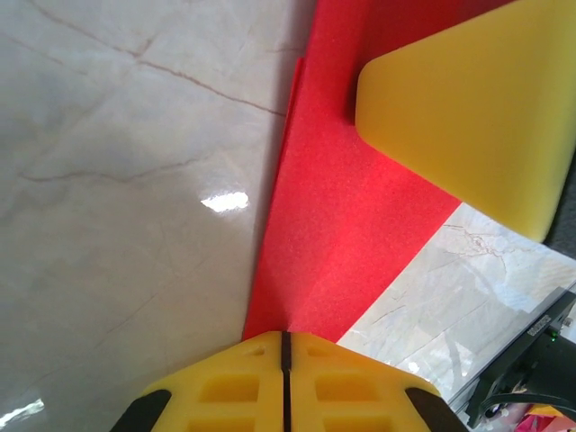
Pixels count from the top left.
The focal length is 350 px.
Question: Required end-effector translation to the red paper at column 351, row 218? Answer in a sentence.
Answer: Seen from the gripper's frame, the fingertips reach the red paper at column 351, row 218 by moving 0.016m right, 0.033m up and 0.012m forward.

